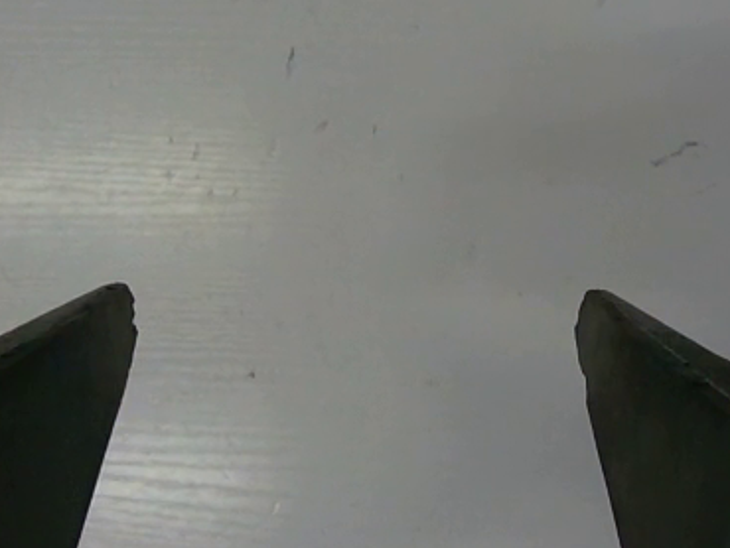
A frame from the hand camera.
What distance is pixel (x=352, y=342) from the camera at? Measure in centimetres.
29.7
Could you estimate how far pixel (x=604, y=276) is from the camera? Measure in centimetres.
28.6
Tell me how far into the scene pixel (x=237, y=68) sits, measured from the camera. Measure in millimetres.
299
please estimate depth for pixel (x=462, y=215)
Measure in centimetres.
29.1
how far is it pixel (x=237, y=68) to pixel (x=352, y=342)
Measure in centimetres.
11.5
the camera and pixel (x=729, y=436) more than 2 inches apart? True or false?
True.
